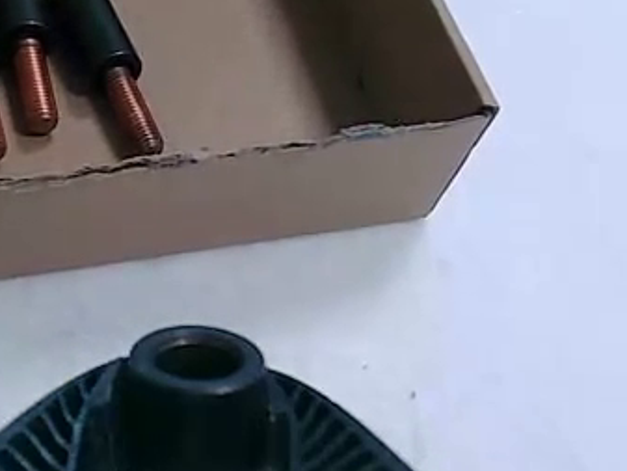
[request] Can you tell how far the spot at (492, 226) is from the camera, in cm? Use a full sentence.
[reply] The range from the camera to the spot at (492, 226) is 27.0 cm.
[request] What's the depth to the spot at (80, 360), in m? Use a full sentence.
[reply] The spot at (80, 360) has a depth from the camera of 0.214 m.
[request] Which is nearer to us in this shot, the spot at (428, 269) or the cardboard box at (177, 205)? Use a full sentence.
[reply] The nearer to the camera, of the spot at (428, 269) and the cardboard box at (177, 205), is the cardboard box at (177, 205).
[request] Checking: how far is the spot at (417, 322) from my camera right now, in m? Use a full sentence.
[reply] The z-distance from the camera to the spot at (417, 322) is 0.244 m.
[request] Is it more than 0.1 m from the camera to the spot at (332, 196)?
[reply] yep
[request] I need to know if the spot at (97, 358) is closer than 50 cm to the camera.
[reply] yep
